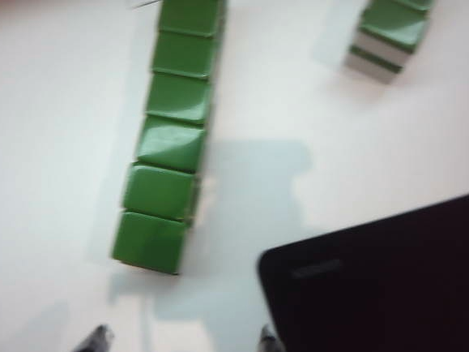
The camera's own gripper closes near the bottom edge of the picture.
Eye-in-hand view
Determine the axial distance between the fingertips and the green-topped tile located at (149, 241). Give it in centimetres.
12

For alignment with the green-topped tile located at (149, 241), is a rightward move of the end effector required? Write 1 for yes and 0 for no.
0

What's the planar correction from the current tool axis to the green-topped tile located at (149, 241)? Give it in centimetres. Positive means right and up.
(-3, -6)

